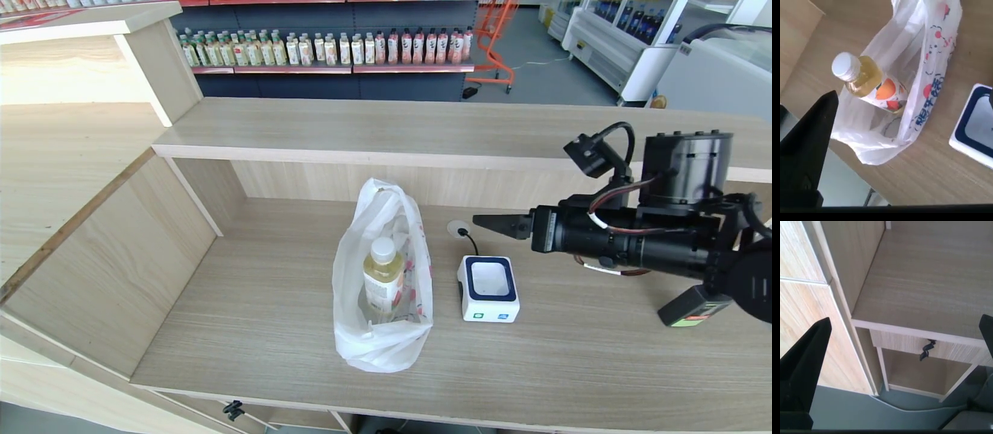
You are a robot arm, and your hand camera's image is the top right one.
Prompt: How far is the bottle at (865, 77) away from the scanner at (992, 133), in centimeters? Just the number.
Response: 20.5

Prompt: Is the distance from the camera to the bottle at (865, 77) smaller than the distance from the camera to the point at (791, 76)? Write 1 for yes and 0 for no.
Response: 1

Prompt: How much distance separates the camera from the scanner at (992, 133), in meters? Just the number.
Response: 0.266

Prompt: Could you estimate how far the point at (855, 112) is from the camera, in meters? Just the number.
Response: 0.419

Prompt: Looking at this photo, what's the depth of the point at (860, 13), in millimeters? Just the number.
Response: 568

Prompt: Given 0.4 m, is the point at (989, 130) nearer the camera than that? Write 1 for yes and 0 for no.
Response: 1

